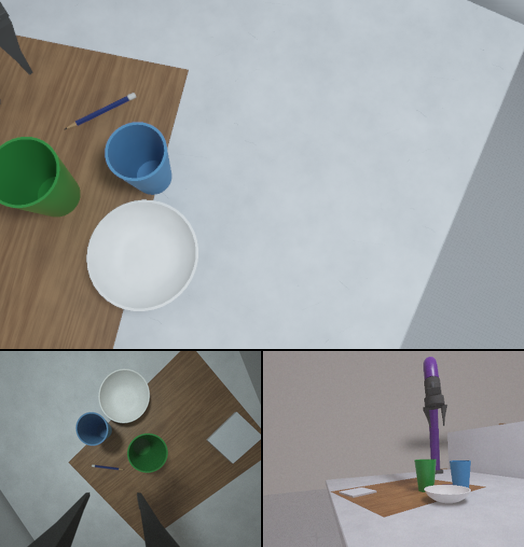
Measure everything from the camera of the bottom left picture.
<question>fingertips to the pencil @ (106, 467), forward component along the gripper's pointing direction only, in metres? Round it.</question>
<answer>0.22 m</answer>
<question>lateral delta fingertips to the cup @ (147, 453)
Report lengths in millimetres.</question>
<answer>Right: 79 mm</answer>
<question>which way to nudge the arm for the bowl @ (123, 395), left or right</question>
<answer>Right</answer>
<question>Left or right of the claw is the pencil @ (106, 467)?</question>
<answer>Left</answer>
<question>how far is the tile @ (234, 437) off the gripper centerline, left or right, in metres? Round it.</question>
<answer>Right: 0.31 m</answer>
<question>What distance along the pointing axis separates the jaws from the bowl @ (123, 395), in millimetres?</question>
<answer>244 mm</answer>
